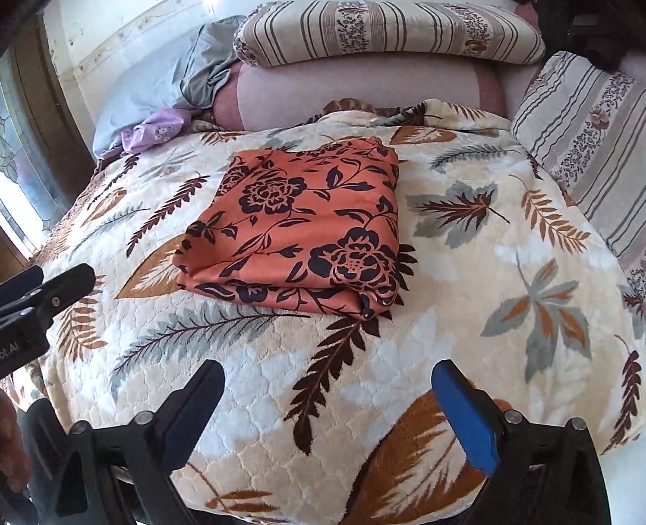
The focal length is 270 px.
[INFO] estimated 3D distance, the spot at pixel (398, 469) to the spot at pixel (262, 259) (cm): 21.0
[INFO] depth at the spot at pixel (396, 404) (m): 0.179
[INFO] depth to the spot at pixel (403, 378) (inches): 7.6
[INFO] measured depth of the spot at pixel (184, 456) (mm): 60
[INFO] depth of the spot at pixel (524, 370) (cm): 17.2
